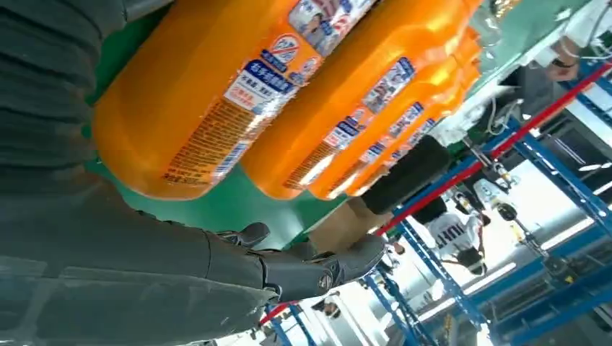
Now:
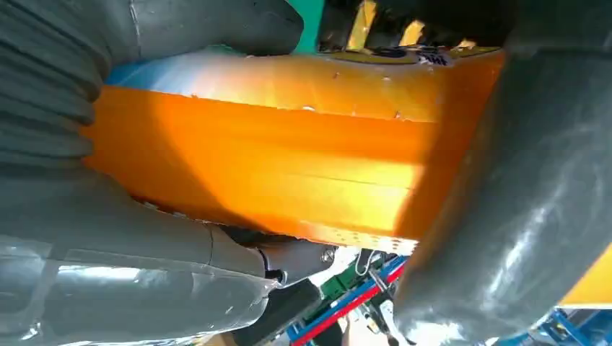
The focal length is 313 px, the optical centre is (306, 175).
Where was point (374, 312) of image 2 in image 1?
[469, 191]
